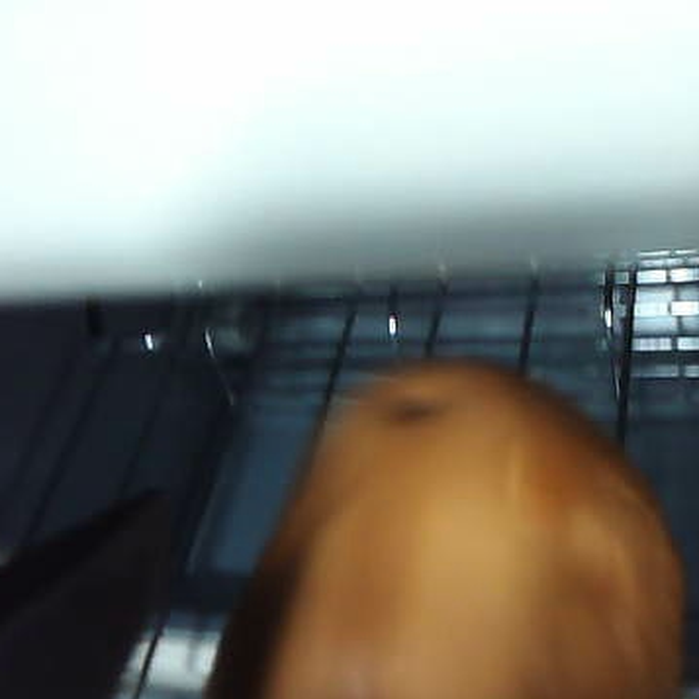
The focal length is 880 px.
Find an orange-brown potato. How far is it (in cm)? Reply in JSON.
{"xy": [472, 572], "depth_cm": 8.5}
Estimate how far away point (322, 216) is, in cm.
9.3
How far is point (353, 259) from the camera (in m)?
0.097
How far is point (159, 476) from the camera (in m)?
0.259
